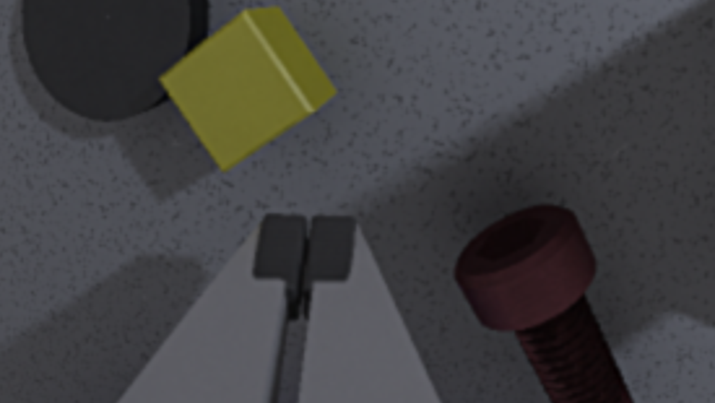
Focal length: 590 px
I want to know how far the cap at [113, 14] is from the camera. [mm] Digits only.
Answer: 129
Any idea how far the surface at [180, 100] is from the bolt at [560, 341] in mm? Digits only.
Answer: 100
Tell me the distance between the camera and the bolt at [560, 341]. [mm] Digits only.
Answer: 126
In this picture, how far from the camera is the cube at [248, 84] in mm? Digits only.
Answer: 116
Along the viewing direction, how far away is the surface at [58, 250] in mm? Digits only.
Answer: 172
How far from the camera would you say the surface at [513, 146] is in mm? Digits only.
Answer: 137
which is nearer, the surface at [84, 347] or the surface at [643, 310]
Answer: surface at [643, 310]
